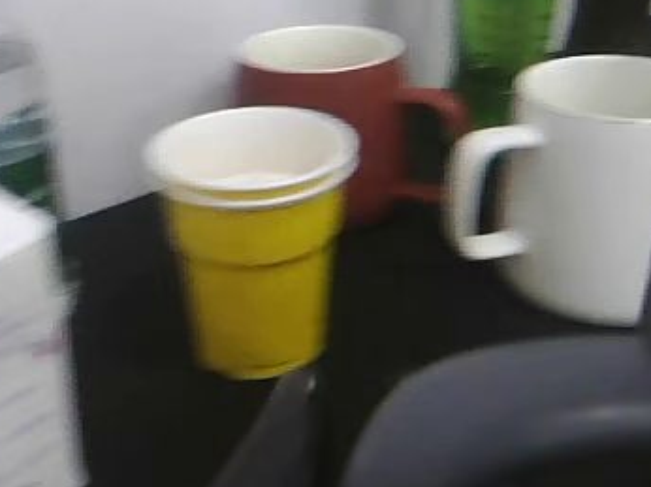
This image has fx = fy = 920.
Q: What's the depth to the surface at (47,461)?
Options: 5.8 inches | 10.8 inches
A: 10.8 inches
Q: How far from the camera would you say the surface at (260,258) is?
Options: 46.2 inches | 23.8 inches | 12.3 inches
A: 12.3 inches
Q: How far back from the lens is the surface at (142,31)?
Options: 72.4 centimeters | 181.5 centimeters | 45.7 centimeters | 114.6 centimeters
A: 45.7 centimeters
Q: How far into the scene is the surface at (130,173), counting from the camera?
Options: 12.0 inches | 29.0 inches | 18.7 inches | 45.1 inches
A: 18.7 inches
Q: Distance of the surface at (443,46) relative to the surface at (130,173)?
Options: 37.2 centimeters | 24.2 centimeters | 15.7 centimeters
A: 24.2 centimeters
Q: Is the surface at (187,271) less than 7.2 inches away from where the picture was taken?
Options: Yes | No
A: No
